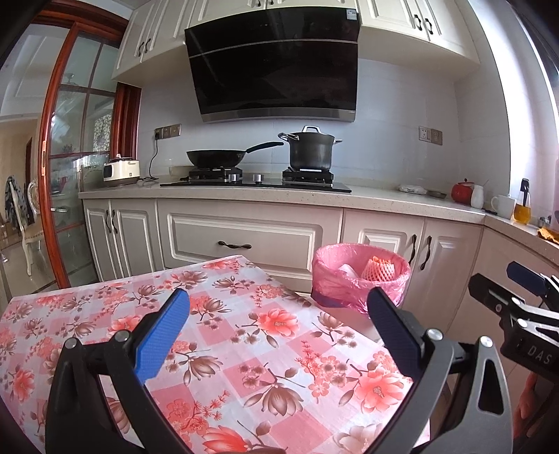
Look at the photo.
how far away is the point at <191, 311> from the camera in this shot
38.6 centimeters.

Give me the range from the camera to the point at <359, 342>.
32.1 centimeters.

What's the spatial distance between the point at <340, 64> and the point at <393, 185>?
74.1 centimeters.

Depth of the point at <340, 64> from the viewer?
79.7 centimeters.

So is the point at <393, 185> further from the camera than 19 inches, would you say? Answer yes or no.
Yes.

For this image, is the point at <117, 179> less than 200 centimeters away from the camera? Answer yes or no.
Yes.

